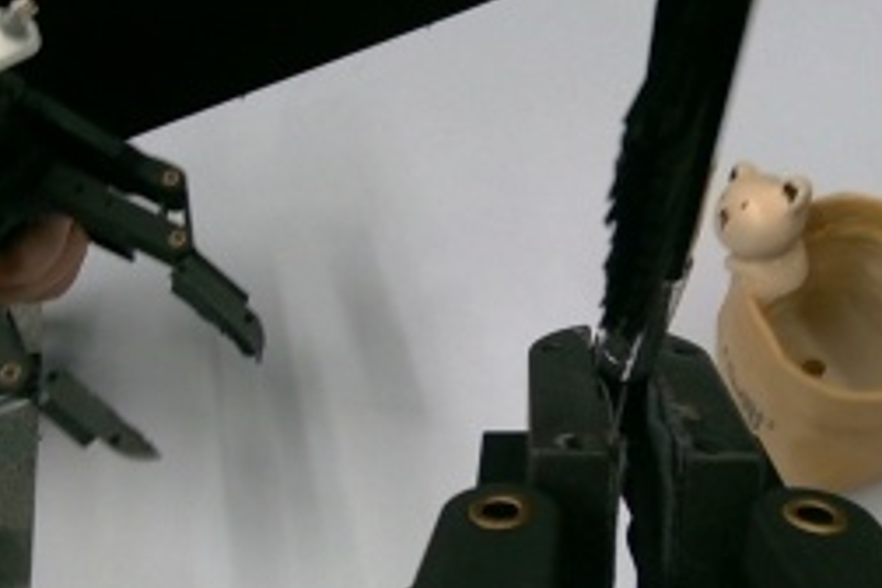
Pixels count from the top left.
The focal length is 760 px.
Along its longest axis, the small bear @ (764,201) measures 1.5 inches.
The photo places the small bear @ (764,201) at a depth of 8.6 inches.
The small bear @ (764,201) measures 0.9 inches across.
